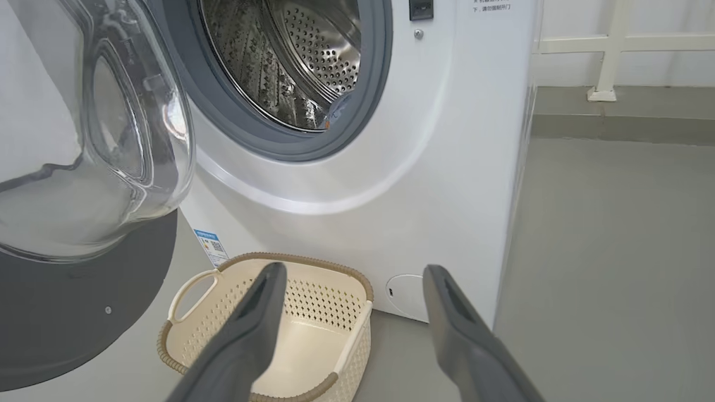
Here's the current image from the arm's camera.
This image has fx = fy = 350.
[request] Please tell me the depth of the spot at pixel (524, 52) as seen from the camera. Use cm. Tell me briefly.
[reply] The camera is 27.9 centimetres from the spot at pixel (524, 52).
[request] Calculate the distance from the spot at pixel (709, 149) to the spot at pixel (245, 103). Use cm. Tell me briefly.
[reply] I'd say 103.8 centimetres.
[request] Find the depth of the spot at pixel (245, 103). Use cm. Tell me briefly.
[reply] Maybe 52.0 centimetres.
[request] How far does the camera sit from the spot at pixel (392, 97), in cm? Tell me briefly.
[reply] Its depth is about 36.6 centimetres.
